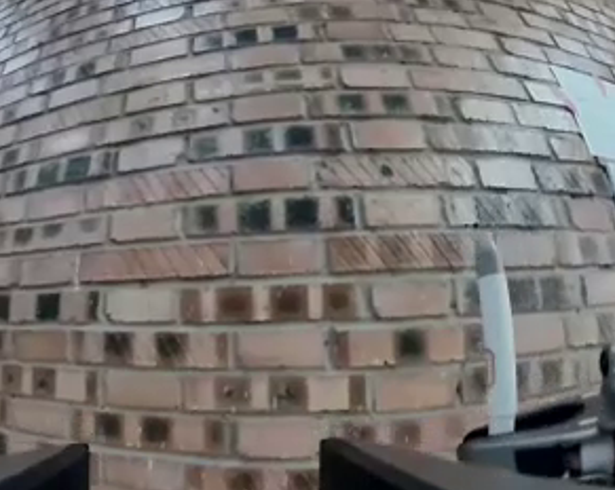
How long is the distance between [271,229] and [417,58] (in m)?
0.417

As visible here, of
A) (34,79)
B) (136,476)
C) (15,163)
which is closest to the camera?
(136,476)

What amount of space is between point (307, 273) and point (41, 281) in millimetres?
410

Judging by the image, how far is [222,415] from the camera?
0.361 metres

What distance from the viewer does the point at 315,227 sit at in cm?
44.5

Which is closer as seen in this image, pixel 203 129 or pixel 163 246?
pixel 163 246

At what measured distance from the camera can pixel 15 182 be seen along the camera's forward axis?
0.424 meters

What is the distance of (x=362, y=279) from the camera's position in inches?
16.96

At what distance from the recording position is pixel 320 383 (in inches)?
15.22

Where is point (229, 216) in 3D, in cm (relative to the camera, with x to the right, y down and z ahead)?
(-10.6, -4.1, 43.8)

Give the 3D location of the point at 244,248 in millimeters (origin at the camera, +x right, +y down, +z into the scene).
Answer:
(-84, 4, 426)

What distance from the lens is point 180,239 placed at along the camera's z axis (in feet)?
1.381

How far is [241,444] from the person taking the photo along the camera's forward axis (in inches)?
13.87

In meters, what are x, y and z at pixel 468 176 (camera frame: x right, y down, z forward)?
(0.244, -0.104, 0.495)

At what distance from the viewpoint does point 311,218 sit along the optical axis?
448 millimetres

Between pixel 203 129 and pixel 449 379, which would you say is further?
pixel 203 129

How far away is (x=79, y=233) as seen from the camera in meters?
0.408

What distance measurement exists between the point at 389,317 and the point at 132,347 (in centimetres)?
34.6

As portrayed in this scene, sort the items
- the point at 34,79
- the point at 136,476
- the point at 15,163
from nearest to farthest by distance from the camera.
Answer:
the point at 136,476, the point at 15,163, the point at 34,79

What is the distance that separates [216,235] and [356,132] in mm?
262

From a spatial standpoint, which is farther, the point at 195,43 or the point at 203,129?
the point at 195,43

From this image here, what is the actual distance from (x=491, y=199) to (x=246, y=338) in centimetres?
41.2

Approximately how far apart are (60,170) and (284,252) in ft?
1.348
